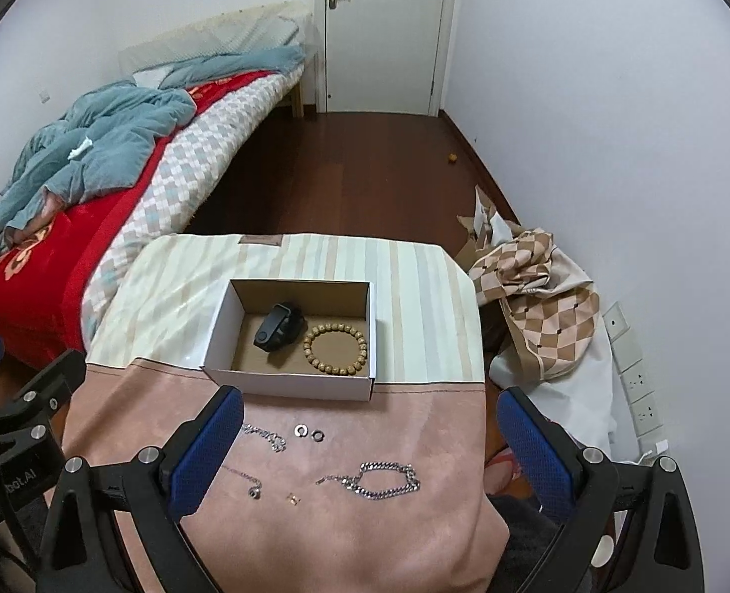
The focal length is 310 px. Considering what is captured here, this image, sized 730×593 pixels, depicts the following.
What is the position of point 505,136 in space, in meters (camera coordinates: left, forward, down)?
(-0.641, 1.175, -0.734)

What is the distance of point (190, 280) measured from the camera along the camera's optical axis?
42.5 cm

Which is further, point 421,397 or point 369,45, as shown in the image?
point 369,45

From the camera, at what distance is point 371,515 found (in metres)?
0.257

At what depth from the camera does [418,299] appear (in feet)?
1.394

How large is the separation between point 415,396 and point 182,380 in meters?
0.291

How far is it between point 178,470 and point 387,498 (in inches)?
10.83

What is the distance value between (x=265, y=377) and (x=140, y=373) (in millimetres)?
200

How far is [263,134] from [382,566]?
216.4cm

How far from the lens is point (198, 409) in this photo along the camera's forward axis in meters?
0.316

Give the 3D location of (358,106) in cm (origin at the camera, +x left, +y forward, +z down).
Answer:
(5.1, 202.1, -143.7)

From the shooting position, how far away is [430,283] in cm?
43.9

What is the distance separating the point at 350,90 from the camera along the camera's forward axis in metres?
1.900

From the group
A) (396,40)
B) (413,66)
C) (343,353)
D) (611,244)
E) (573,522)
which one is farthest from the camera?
(413,66)

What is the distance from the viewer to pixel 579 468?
0.056m

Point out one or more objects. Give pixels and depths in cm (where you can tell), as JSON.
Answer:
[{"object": "heavy silver chain", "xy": [387, 482]}, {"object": "tiny earring", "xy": [293, 499], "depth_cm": 26.4}, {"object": "wooden bead bracelet", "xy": [334, 350]}, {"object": "open white box", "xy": [291, 387], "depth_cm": 30.5}, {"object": "black band", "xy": [277, 334]}]

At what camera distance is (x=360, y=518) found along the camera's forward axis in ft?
0.837

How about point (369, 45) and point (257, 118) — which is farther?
point (369, 45)
